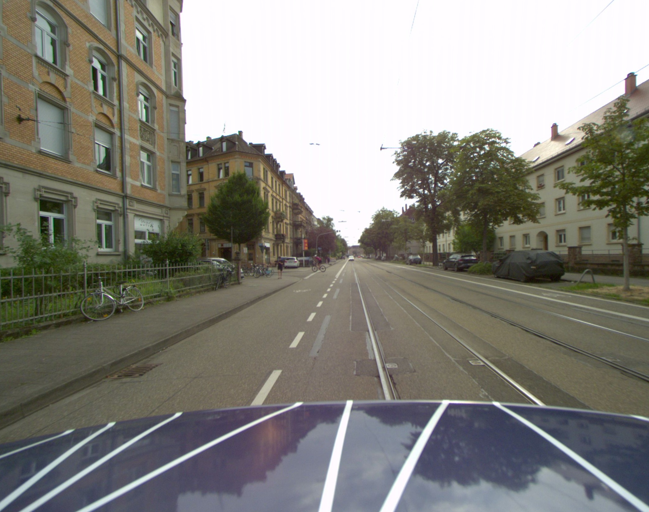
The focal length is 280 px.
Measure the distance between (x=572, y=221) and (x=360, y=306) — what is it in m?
25.8

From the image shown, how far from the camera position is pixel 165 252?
1481cm

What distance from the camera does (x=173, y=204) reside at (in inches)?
800

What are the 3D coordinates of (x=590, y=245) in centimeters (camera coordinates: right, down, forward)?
(2210, -84, 2152)

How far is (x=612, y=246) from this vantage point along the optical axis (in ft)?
64.2

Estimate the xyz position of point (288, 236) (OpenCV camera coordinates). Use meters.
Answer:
(-6.51, -3.77, 55.46)

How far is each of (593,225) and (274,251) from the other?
3843cm

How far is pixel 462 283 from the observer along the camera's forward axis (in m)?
14.7

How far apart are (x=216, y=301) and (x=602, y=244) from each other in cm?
2764

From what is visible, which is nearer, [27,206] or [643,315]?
[643,315]

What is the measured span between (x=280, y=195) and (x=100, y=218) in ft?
117

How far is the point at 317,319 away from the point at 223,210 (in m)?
18.9

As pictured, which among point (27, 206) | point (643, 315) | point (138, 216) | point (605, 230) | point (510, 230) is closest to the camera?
point (643, 315)

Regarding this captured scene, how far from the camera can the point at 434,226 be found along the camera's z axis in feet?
101

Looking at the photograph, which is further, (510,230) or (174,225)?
(510,230)

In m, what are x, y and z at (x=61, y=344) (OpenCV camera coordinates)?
(-4.93, 1.69, 5.90)

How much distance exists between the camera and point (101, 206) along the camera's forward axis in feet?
50.0

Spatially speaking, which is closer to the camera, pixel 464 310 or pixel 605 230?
pixel 464 310

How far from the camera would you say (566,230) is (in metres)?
24.3

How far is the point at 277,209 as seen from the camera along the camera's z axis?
162 feet

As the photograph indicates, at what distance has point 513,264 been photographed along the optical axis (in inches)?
588

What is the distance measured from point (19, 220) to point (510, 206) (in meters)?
24.0

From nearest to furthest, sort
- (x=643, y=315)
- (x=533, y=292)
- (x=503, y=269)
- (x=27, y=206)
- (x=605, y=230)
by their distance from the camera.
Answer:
1. (x=643, y=315)
2. (x=533, y=292)
3. (x=27, y=206)
4. (x=503, y=269)
5. (x=605, y=230)
